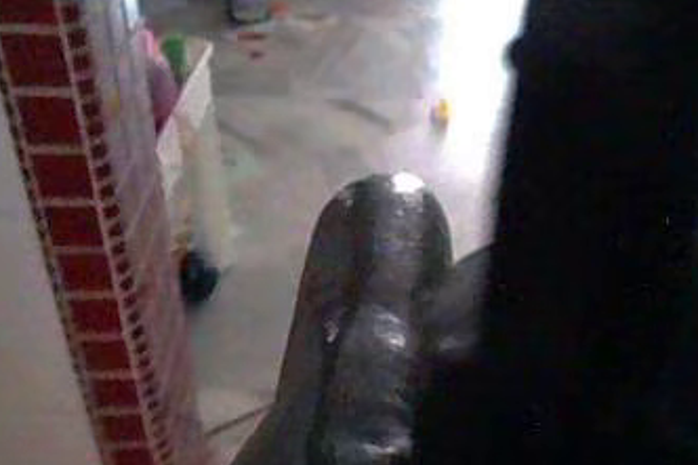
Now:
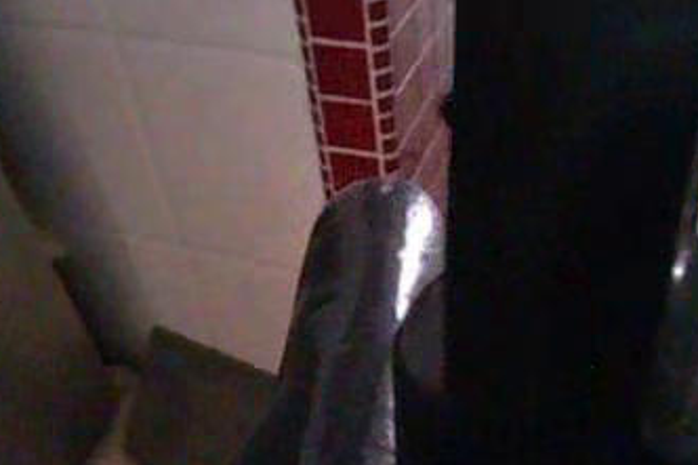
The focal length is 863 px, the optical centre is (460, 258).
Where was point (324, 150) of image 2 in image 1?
[62, 298]
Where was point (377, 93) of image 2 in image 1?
[109, 240]
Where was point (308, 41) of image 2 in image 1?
[37, 203]
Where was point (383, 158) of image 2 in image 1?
[121, 297]
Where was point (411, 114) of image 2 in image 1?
[140, 253]
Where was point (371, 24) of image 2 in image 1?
[98, 184]
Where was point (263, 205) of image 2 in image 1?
[1, 359]
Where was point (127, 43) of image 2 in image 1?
out of view
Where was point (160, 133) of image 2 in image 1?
out of view
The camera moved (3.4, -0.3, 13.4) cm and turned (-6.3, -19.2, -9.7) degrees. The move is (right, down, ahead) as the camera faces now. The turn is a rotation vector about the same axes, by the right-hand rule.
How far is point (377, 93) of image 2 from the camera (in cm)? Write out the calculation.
Match in image 1: (109, 240)
Lens distortion: small
With the camera's turn undone = (109, 240) rotated by (6.3, 19.2, 9.7) degrees = (428, 117)
Parallax in x = 428 − 377 = 51 px
Pixels from centre = 428 − 460 = -32 px
Depth = (focal length × move right − pixels from centre × move ahead) ÷ parallax = (863 × 3.4 − (-32) × 13.4) ÷ 51 = (2934.2 − (-428.8)) ÷ 51 = 3363 ÷ 51 = 65.9 cm
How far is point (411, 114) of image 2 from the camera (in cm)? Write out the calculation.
Match in image 1: (140, 253)
Lens distortion: small
With the camera's turn undone = (140, 253) rotated by (6.3, 19.2, 9.7) degrees = (453, 133)
Parallax in x = 453 − 411 = 42 px
Pixels from centre = 453 − 460 = -7 px
Depth = (focal length × move right − pixels from centre × move ahead) ÷ parallax = (863 × 3.4 − (-7) × 13.4) ÷ 42 = (2934.2 − (-93.8)) ÷ 42 = 3028 ÷ 42 = 72.1 cm
